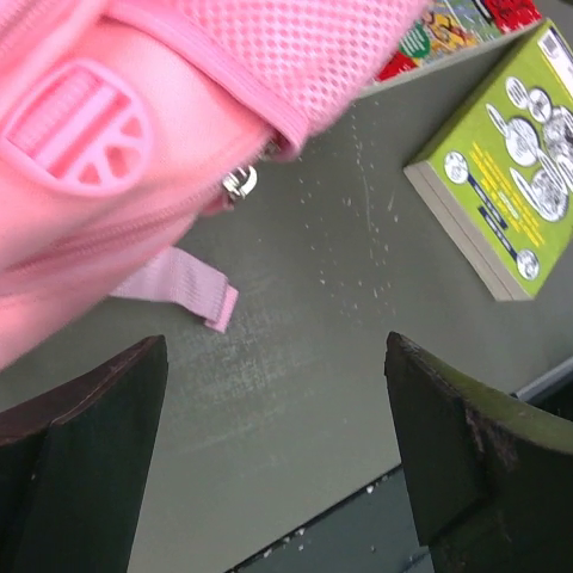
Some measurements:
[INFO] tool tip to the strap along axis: 8 centimeters
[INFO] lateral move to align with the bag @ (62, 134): left: 5 centimeters
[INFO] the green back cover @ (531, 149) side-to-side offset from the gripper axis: right: 20 centimeters
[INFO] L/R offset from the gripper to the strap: left: 5 centimeters
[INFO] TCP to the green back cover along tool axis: 23 centimeters
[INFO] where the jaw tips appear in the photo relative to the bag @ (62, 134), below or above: below
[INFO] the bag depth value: 10 centimeters
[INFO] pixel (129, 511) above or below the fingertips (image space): below
